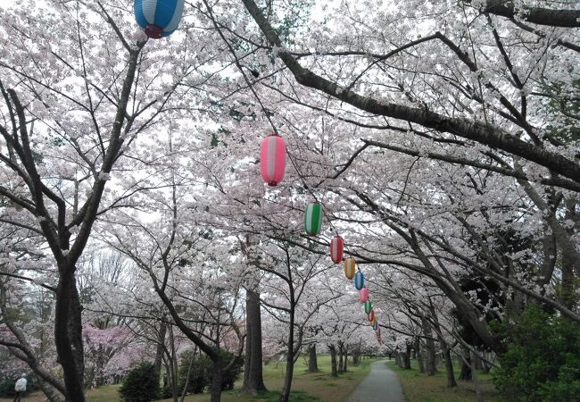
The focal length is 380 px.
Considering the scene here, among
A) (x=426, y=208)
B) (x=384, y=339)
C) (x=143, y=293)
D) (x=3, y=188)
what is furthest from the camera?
(x=384, y=339)

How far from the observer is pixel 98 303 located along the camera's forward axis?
1252 centimetres

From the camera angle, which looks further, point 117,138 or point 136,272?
point 136,272

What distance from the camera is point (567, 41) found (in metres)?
5.64

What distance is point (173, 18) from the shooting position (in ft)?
9.97

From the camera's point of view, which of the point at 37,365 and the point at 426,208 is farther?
the point at 426,208

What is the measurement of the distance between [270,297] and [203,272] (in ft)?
24.6

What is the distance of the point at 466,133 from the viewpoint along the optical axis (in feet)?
11.0

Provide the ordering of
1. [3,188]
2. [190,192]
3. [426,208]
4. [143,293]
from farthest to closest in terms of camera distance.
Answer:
[143,293] > [190,192] > [426,208] > [3,188]

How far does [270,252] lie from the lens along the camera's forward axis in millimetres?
11523

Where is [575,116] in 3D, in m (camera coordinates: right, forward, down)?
(4.22, 5.69, -1.25)

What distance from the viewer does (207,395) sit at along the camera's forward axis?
16.2 m

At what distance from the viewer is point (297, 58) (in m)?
4.45

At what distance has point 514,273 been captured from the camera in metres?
8.64

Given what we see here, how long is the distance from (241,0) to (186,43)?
1357mm

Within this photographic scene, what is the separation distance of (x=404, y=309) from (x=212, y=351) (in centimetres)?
1411

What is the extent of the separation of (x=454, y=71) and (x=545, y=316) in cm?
429

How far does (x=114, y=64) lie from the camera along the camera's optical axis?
5.29 metres

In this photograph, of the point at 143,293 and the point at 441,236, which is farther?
the point at 143,293

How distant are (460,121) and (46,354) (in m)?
24.8

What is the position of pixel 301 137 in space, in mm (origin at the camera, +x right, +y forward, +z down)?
(203, 6992, -1161)

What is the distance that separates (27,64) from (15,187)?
406cm

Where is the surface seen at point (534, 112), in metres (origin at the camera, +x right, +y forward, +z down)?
(4.98, 7.83, -1.81)
